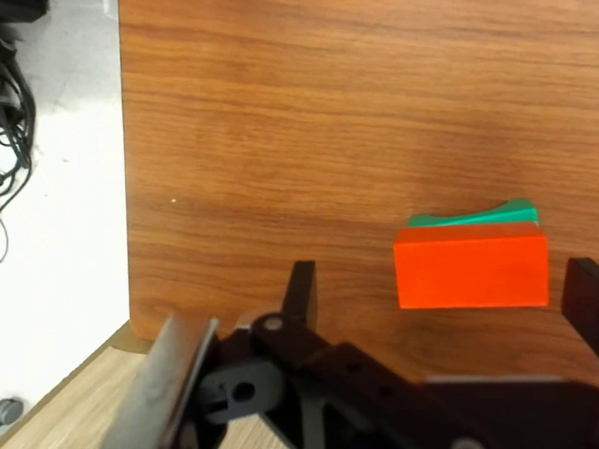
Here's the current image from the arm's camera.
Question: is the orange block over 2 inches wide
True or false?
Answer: False.

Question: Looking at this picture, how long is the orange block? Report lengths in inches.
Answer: 2.4 inches.

